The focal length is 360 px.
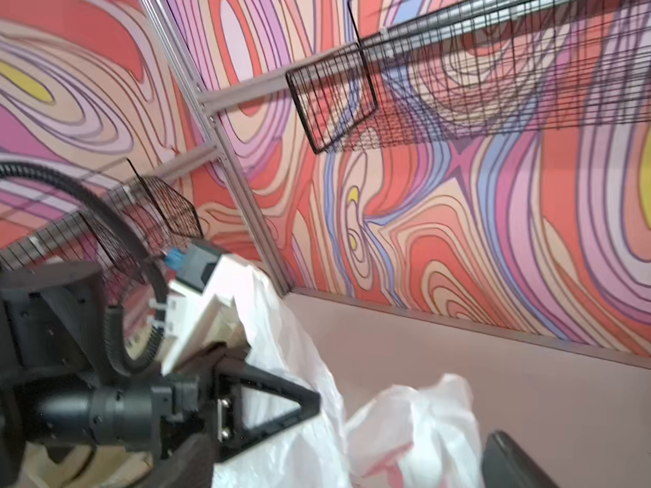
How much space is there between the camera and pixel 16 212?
1.917 feet

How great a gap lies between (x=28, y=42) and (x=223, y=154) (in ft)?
1.123

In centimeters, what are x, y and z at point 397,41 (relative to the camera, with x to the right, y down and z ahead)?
(9.0, -23.6, 44.3)

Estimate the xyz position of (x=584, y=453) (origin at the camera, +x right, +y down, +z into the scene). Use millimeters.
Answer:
(305, 231, 397)

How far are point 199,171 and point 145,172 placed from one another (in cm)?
11.3

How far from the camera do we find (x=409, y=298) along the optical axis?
72.3 cm

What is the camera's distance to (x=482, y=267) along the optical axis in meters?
0.582

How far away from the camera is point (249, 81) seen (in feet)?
2.120

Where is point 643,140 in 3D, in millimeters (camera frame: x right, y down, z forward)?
(353, -107, 374)

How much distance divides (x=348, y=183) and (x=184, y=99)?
15.47 inches

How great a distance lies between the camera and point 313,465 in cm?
26.4

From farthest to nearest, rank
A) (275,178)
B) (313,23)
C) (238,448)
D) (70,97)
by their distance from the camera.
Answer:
(275,178) > (70,97) > (313,23) > (238,448)

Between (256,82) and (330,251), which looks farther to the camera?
(330,251)

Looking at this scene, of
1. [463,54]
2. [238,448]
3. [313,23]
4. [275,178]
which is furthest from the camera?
[275,178]

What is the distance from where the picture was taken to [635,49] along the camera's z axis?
1.126 feet

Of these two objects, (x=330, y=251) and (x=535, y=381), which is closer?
(x=535, y=381)

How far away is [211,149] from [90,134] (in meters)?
0.216

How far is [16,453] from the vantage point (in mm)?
239

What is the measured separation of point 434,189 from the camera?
1.874 ft

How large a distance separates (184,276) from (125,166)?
53.6 cm

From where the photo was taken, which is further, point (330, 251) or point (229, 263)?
point (330, 251)

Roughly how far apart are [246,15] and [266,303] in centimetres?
57.0

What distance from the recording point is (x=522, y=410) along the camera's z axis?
466 mm
